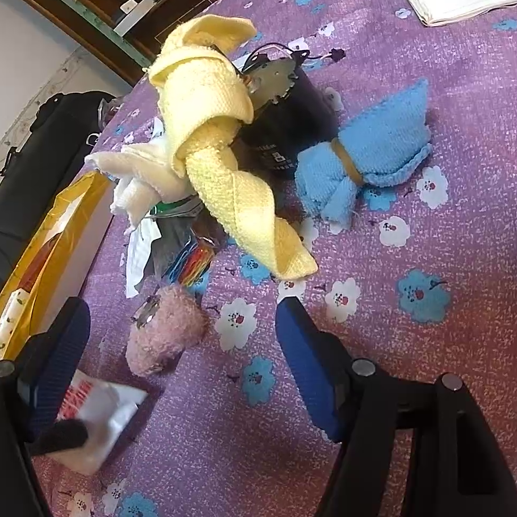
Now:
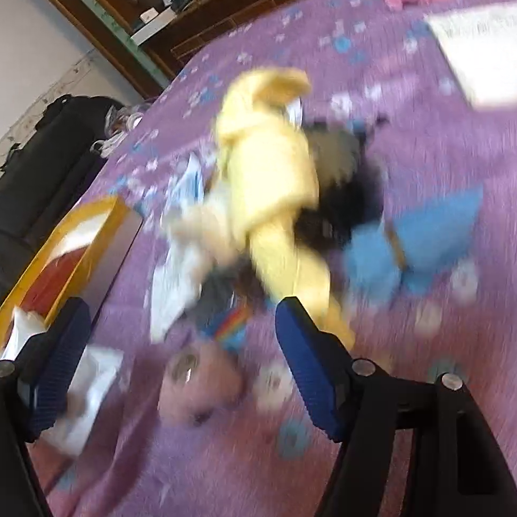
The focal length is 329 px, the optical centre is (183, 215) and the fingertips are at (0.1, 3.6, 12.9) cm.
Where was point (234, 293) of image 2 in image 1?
[191, 233]
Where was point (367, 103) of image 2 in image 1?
[322, 41]
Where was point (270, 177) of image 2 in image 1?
[195, 100]
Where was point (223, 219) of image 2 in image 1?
[160, 152]
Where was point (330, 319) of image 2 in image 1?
[279, 241]
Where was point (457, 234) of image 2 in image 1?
[411, 137]
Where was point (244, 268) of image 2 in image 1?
[201, 207]
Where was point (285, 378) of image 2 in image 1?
[248, 316]
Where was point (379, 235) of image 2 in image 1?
[326, 150]
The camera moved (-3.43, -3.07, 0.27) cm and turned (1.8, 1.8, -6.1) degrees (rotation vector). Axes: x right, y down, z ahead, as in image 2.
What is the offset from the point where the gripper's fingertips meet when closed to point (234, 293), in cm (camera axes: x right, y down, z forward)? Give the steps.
In image 1: (191, 233)
Lens distortion: small
With the camera's turn undone = (191, 233) rotated by (-1.8, -1.8, 6.1) degrees = (178, 244)
Shift in x = 178 − 234 = -56 px
Pixels from centre = 178 − 183 = -5 px
Depth = (focal length × move right − pixels from centre × move ahead) ÷ shift = (329 × (-3.43) − (-5) × 0.27) ÷ (-56) = (-1128.47 − (-1.35)) ÷ (-56) = -1127.12 ÷ (-56) = 20.1 cm
Right of the camera = (x − centre x) × depth ÷ focal length = (234 − 183) × 20.1 ÷ 329 = 3.1 cm
Down from the camera = (y − centre y) × depth ÷ focal length = (293 − 215) × 20.1 ÷ 329 = 4.8 cm
From the fingertips = (right, down, depth) − fingertips = (3.1, 4.8, 20.1) − (0.1, 3.6, 12.9) = (3.0, 1.2, 7.2) cm
Would closing now pinch that exact spot? no
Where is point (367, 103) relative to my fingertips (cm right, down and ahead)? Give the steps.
In image 1: (322, 41)
Lens distortion: too large to triangulate
Estimated depth ≈ 24.3 cm
Right of the camera ≈ 16.2 cm
Down from the camera ≈ -9.8 cm
From the fingertips = (right, down, depth) − fingertips = (16.2, -9.8, 24.3) − (0.1, 3.6, 12.9) = (16.1, -13.4, 11.4) cm
Would closing now pinch that exact spot? no
